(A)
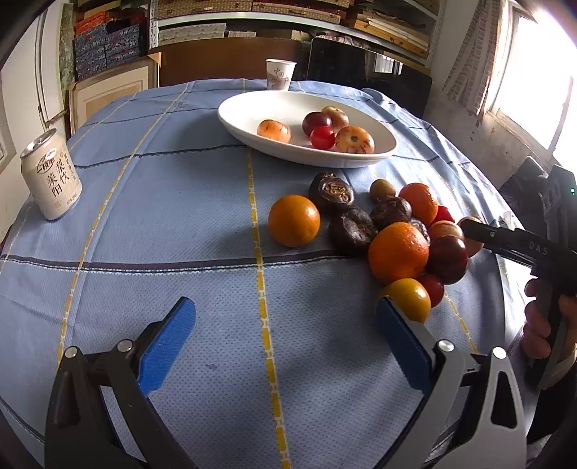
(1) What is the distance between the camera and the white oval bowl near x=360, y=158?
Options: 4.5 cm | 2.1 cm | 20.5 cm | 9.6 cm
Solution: 20.5 cm
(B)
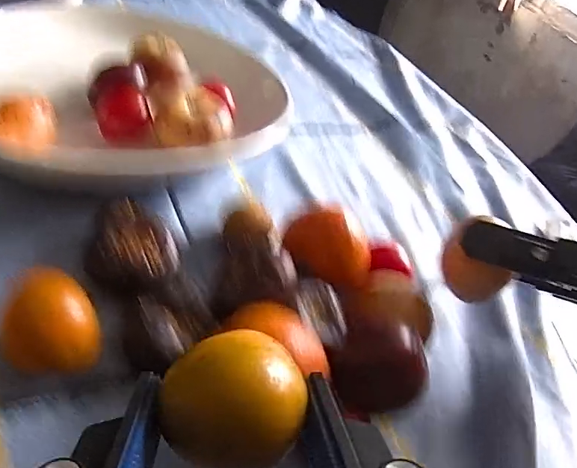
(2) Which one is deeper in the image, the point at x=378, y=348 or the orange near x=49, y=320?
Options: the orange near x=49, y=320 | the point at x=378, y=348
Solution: the point at x=378, y=348
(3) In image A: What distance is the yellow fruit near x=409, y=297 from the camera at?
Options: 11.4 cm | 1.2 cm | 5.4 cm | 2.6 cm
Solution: 11.4 cm
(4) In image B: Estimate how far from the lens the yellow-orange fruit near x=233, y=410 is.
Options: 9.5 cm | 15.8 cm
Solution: 9.5 cm
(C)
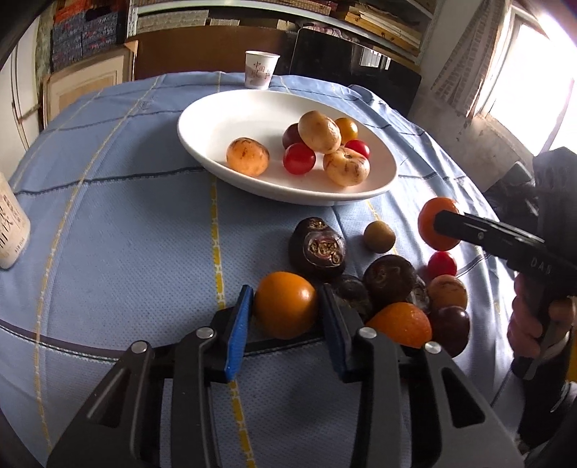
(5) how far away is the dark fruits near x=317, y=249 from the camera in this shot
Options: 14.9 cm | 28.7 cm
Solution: 14.9 cm
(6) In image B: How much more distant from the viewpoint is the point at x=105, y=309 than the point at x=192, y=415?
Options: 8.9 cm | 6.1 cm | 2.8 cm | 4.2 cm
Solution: 8.9 cm
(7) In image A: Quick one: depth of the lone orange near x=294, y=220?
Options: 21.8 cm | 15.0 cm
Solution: 15.0 cm
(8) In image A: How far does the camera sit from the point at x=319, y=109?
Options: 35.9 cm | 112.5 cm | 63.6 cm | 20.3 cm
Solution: 35.9 cm
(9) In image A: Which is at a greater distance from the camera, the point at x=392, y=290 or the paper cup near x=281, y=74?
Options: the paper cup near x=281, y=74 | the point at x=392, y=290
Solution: the paper cup near x=281, y=74
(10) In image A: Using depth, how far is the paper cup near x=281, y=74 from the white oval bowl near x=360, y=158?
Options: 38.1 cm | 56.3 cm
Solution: 38.1 cm
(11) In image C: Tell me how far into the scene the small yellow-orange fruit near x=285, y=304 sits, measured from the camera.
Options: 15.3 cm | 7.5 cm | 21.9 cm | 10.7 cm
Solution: 10.7 cm
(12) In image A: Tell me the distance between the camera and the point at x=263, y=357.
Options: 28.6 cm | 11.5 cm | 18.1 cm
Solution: 11.5 cm
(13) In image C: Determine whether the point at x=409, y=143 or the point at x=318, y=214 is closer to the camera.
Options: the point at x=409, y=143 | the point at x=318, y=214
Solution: the point at x=318, y=214
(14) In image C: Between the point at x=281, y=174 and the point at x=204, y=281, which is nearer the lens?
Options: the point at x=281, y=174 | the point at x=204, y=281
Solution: the point at x=204, y=281
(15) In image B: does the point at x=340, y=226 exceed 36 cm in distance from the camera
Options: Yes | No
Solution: No
